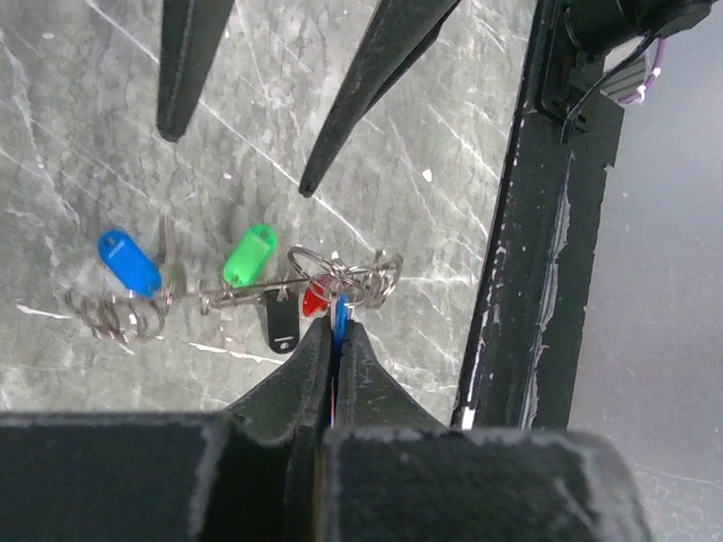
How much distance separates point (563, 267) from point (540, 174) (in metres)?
0.09

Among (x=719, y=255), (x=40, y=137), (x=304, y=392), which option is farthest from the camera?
(x=719, y=255)

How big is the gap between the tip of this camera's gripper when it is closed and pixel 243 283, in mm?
189

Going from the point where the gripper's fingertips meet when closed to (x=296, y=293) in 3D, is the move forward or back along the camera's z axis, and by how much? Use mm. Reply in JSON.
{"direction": "forward", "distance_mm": 197}

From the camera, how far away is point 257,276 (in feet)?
1.09

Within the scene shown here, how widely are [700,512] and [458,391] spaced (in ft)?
1.18

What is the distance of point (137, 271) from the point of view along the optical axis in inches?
11.94

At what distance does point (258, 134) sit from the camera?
34.4 centimetres

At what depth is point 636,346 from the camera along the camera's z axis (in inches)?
19.62

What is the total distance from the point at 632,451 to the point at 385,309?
31.7 cm

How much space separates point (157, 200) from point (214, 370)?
0.12 meters

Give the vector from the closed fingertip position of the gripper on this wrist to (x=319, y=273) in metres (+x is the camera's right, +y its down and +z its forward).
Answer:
(-0.025, -0.016, 0.210)

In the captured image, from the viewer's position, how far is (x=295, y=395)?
0.09m

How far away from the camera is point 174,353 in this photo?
0.32m

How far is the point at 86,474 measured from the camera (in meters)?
0.03

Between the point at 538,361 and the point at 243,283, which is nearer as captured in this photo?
the point at 243,283

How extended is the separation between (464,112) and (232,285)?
9.74 inches

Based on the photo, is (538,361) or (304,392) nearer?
(304,392)

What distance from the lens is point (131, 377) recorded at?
305 mm

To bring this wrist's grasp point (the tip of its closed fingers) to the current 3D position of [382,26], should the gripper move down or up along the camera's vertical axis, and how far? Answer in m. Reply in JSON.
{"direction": "up", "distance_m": 0.079}

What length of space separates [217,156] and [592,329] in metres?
0.38

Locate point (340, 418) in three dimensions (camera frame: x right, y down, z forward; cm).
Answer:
(-0.3, 2.4, 7.8)

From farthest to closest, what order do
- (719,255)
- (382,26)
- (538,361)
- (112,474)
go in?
(719,255) → (538,361) → (382,26) → (112,474)

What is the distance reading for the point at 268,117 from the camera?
0.35 metres

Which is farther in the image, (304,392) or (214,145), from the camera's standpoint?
(214,145)

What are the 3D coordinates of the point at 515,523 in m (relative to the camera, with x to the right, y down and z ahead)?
(0.010, 0.016, 0.030)

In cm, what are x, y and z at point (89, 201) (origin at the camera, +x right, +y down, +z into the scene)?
(-16.7, -4.3, 29.9)
